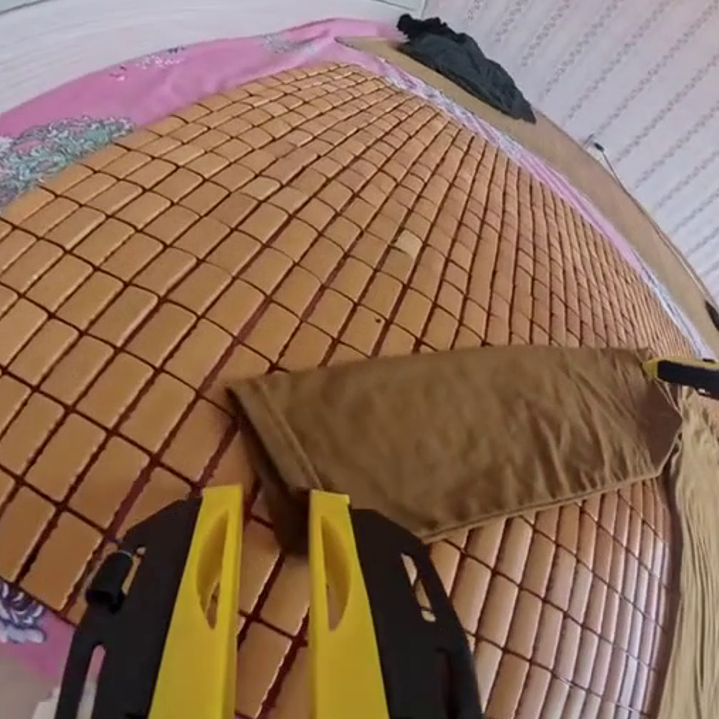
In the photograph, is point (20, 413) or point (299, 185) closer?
point (20, 413)

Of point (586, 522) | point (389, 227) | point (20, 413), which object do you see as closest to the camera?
point (20, 413)

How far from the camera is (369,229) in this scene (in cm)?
34.4

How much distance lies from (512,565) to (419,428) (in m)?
0.110

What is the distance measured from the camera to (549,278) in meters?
0.472

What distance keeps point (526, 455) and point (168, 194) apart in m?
0.320

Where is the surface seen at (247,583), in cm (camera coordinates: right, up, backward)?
(-5.0, -10.1, -15.7)

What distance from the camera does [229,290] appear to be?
24.1cm

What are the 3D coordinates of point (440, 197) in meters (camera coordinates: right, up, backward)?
(0.092, 0.182, -0.444)

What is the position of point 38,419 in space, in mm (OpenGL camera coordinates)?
(-148, -18, -148)

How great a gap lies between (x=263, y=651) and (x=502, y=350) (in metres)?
0.280

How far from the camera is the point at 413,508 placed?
0.702 ft

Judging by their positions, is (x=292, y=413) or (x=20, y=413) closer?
(x=20, y=413)

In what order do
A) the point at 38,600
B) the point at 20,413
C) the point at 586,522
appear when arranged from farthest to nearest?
the point at 586,522
the point at 20,413
the point at 38,600

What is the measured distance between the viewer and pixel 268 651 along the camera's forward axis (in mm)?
144

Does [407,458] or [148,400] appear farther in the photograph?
[407,458]

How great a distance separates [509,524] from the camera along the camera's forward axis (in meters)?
0.247

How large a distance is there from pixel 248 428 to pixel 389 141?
0.434 m

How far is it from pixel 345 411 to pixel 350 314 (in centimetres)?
7.8

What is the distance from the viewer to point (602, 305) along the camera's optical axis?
1.716ft

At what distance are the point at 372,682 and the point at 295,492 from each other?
0.438ft

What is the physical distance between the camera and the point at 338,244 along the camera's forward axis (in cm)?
31.3

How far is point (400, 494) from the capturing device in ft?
0.705
